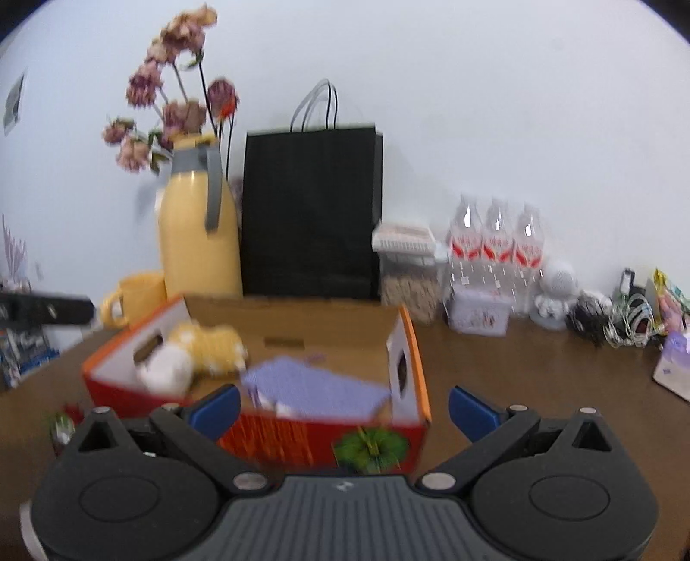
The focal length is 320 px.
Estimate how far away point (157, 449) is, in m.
0.075
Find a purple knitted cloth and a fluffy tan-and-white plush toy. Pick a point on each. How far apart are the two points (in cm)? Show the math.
Purple knitted cloth: pixel (317, 392), depth ≈ 33.8 cm
Fluffy tan-and-white plush toy: pixel (192, 347), depth ≈ 34.2 cm
Difference in the image plane ≈ 15.4 cm
Depth difference = 34.2 - 33.8 = 0.4 cm
Distance = sqrt(difference in the image plane^2 + depth difference^2) = sqrt(15.4^2 + 0.4^2) = 15.4 cm
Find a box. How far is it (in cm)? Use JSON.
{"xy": [367, 341], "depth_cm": 44.3}
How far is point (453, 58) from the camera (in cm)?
45.1
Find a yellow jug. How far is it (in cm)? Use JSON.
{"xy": [197, 217], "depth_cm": 43.4}
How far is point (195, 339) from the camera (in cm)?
34.9
